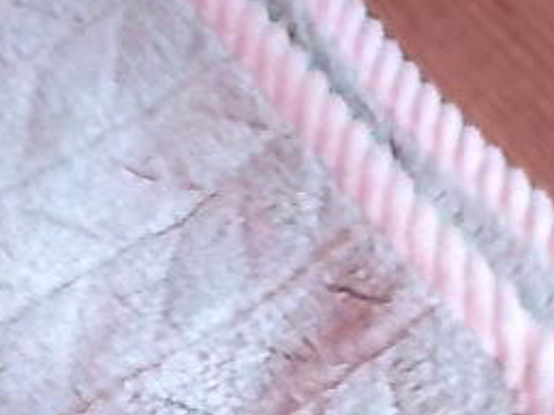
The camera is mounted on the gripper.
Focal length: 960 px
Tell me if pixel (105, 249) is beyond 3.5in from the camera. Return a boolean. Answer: true
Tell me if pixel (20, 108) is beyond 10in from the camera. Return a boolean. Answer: false
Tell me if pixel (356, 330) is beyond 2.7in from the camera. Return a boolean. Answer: true
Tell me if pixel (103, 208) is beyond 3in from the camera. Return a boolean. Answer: true
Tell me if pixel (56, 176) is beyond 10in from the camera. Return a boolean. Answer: false
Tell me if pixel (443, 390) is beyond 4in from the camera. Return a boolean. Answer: true
